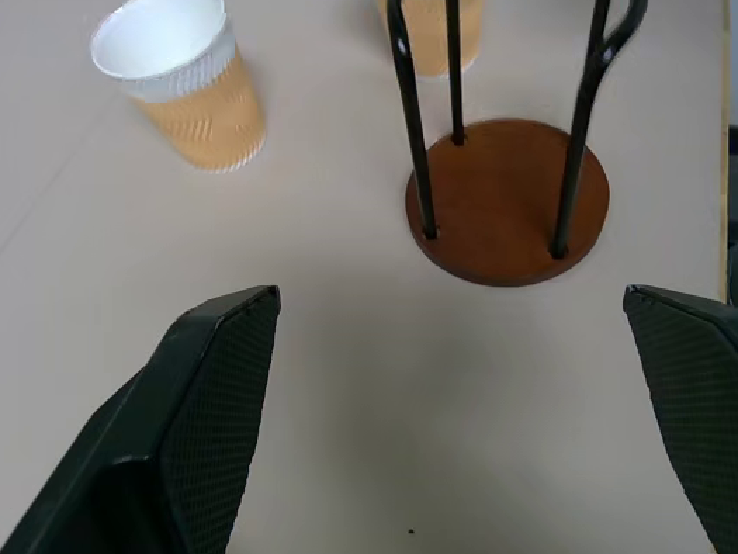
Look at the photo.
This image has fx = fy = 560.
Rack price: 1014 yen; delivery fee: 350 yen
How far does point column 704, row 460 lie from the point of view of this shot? 0.076 m
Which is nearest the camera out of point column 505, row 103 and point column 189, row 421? point column 189, row 421
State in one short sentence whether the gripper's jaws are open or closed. The gripper's jaws are open.
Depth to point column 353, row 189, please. 0.317 m
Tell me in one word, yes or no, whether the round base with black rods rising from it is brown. Yes
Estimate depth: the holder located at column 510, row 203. 0.284 m
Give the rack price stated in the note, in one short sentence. The rack price is 1014 yen.
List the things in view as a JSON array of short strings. ["paper cup", "paper cup", "round wooden base with black metal rods", "gripper jaws", "pale tabletop"]
